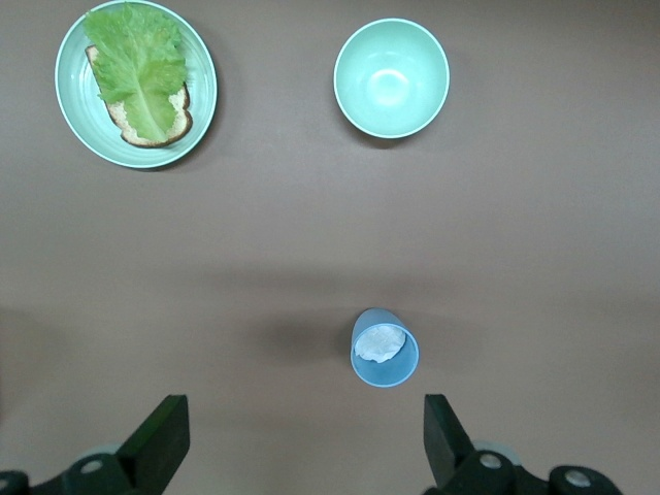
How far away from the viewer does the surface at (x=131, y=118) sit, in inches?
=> I'd estimate 19.0 inches.
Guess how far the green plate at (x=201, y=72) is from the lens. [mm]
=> The green plate at (x=201, y=72) sits about 499 millimetres away.
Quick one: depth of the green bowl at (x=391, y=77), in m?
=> About 0.499 metres from the camera.
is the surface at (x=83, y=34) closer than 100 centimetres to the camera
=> Yes.
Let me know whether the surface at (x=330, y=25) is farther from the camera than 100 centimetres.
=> No.
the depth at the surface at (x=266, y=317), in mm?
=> Close to 559 millimetres.
